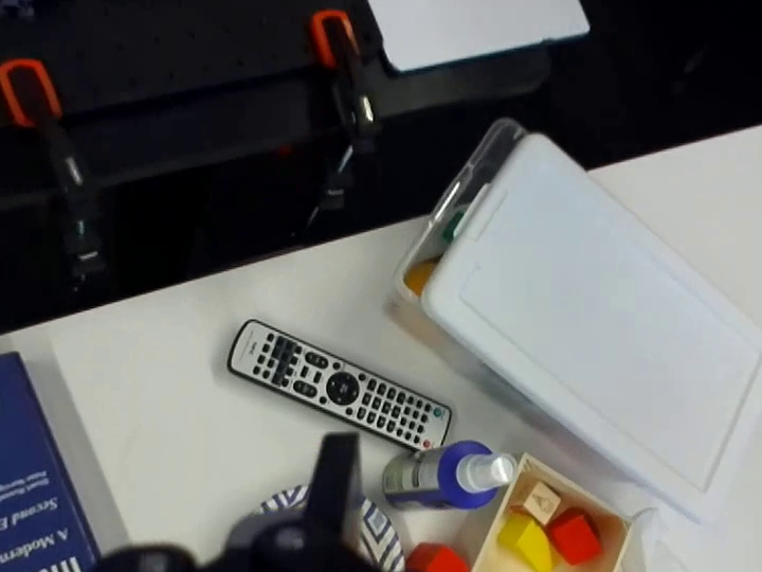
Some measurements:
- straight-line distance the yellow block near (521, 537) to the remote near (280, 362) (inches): 11.0
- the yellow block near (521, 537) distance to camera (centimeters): 73.9
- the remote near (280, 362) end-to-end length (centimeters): 21.1
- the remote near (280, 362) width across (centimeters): 4.9
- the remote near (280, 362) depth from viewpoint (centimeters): 67.5
